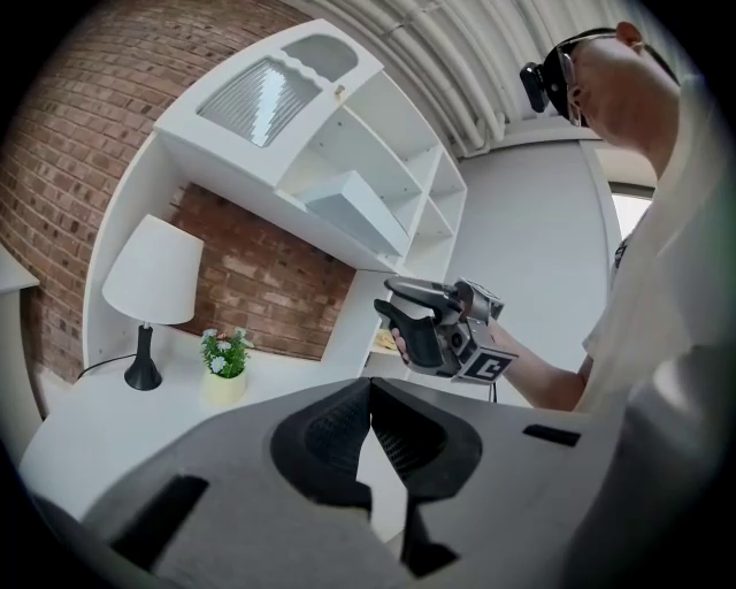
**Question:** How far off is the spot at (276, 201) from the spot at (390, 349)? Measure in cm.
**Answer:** 56.9 cm

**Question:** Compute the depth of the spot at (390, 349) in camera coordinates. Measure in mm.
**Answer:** 614 mm

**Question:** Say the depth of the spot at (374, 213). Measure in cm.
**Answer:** 32.0 cm

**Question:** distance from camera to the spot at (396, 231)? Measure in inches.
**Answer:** 15.2 in

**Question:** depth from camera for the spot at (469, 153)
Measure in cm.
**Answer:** 103.7 cm

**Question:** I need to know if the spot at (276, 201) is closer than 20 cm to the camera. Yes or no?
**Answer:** no

